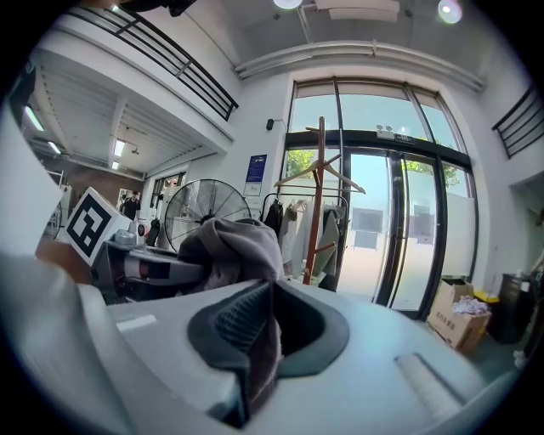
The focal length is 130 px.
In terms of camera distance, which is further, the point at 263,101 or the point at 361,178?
the point at 263,101

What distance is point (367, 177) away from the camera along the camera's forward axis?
1.516 metres

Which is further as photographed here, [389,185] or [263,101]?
[263,101]

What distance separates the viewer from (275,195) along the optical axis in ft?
5.615

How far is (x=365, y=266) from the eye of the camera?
1.418 m

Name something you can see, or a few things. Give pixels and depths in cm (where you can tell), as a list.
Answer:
- cap [243,272]
- coat rack [319,189]: 52.7 cm

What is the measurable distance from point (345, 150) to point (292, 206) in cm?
127.3

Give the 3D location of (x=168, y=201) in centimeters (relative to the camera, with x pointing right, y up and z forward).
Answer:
(-205.4, 33.1, 210.7)

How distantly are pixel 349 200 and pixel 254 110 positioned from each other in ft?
7.896

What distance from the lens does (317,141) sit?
1.788 meters

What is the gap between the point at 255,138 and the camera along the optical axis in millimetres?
1950

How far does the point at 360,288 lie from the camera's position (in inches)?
54.98

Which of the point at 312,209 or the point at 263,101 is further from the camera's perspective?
the point at 263,101

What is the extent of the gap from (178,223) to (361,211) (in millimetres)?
2097

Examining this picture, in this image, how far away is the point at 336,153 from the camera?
1.761 m

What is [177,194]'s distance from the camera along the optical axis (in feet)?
3.065

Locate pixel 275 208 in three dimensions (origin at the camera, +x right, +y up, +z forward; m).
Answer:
(0.029, 0.114, 1.459)

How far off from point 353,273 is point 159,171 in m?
5.912
